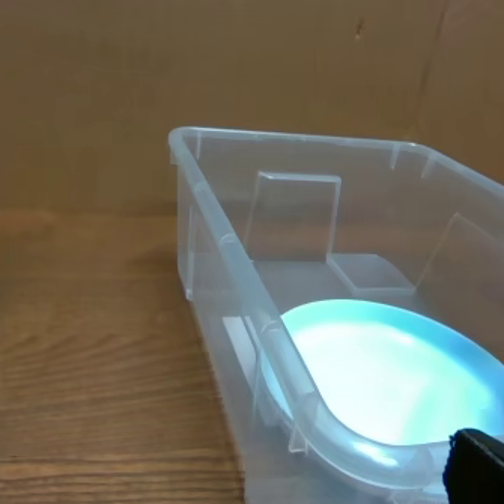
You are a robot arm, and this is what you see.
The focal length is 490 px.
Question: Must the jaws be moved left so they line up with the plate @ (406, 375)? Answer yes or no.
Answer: No.

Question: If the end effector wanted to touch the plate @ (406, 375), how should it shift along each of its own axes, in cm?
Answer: 14.5 right, 15.5 down, 22.0 forward

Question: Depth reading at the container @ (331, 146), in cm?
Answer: 45.7

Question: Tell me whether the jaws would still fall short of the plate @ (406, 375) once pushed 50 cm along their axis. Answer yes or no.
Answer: No.

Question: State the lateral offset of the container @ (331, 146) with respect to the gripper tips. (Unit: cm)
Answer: 11.3 right

